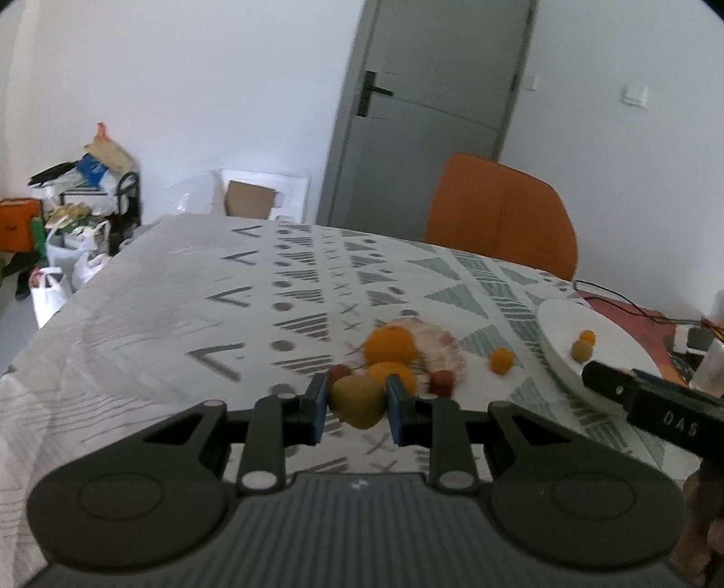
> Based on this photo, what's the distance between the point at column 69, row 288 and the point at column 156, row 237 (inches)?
44.6
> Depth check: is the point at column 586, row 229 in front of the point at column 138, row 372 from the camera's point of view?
No
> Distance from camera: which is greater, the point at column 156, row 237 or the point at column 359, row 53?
point at column 359, row 53
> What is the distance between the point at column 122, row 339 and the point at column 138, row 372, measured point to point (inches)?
1.7
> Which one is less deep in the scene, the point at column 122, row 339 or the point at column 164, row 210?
point at column 122, row 339
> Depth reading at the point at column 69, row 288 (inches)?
40.1
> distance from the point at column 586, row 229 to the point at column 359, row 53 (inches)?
49.9
